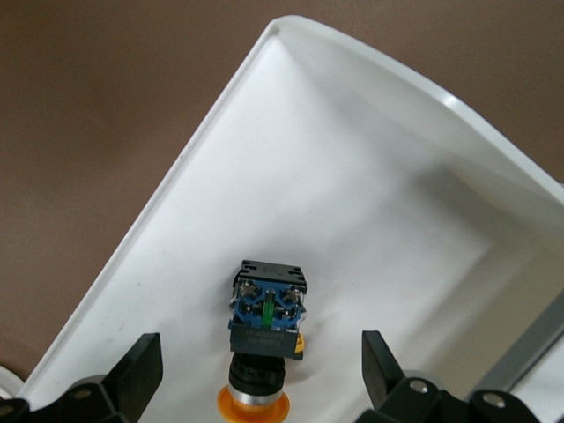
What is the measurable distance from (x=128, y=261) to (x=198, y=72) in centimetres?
25.7

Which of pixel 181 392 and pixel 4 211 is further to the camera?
pixel 4 211

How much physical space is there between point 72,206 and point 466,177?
1.292 ft

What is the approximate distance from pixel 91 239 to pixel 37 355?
0.170 meters

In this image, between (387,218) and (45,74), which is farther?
(45,74)

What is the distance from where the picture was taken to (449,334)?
19.8 cm

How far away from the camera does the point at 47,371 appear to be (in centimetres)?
18.0

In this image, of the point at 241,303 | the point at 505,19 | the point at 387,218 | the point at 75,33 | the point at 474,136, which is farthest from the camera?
the point at 505,19

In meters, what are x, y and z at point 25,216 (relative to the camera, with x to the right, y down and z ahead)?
(-0.294, 0.004, 0.383)

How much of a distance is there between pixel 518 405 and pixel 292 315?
9.4 cm

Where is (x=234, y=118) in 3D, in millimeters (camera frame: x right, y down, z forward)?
(-24, -46, 167)

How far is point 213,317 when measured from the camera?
7.56 inches

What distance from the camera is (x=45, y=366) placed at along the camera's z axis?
17.9 cm

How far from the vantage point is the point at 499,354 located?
17.0cm

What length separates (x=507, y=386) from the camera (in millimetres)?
135

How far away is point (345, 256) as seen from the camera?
0.629 ft

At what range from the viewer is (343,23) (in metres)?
0.362

